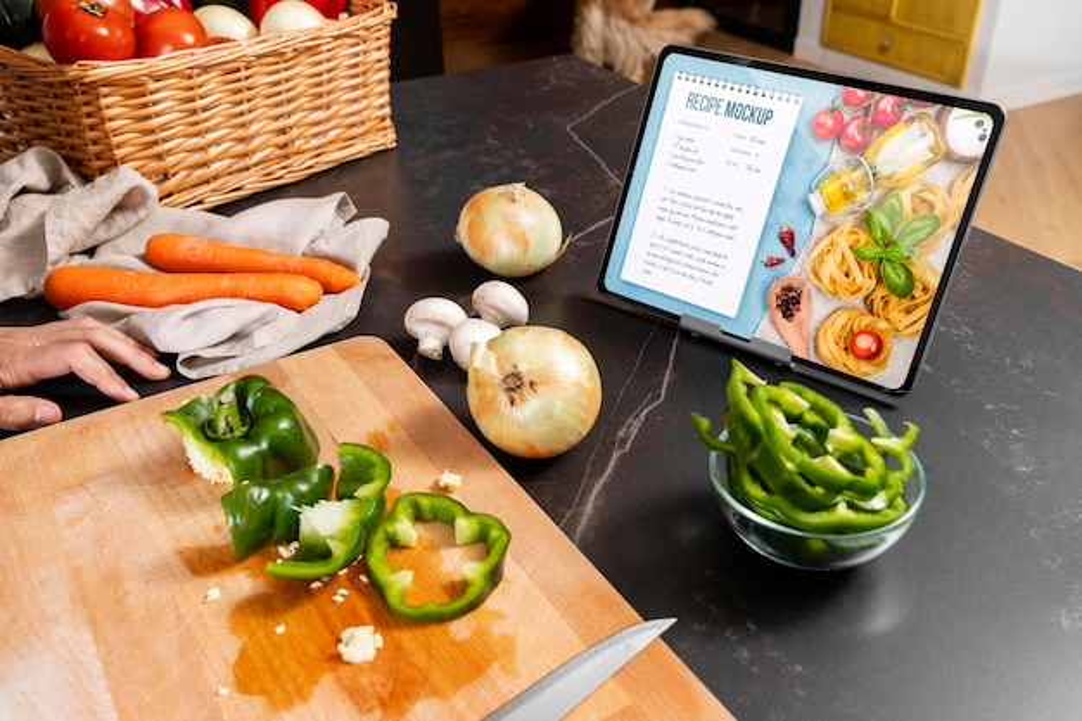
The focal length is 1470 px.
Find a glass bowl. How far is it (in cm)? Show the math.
Location: (813, 542)
Edge pixels: (726, 521), (908, 529)
Apparent size = √((908 - 726)² + (529 - 521)²) = 182 px
Physical size ≈ 10.3 cm
Distance = focal length × physical size / apparent size = 1470 × 10.3 / 182 = 83.2 cm
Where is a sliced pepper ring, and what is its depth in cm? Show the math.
Location: (408, 536)
Edge pixels: (365, 557), (507, 548)
Apparent size = √((507 - 365)² + (557 - 548)²) = 142 px
Physical size ≈ 8.5 cm
Distance = focal length × physical size / apparent size = 1470 × 8.5 / 142 = 88.0 cm
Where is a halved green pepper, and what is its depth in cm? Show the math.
Location: (244, 433)
Edge pixels: (163, 417), (318, 441)
Apparent size = √((318 - 163)² + (441 - 417)²) = 157 px
Physical size ≈ 10.1 cm
Distance = focal length × physical size / apparent size = 1470 × 10.1 / 157 = 94.6 cm
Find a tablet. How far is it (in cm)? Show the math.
Location: (797, 213)
Edge pixels: (624, 189), (963, 234)
Apparent size = √((963 - 624)² + (234 - 189)²) = 342 px
Physical size ≈ 23.1 cm
Distance = focal length × physical size / apparent size = 1470 × 23.1 / 342 = 99.3 cm
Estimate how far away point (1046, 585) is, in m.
0.844
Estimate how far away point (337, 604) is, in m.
0.860
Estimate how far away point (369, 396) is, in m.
1.018
